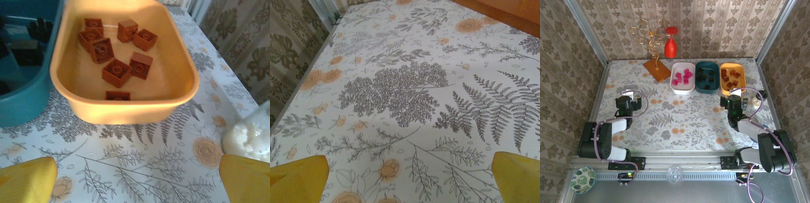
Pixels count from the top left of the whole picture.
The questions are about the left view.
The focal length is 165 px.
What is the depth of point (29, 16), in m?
0.29
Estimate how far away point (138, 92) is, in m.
0.24
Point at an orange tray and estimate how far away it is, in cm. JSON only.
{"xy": [126, 107], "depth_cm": 15.8}
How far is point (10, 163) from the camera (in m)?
0.17
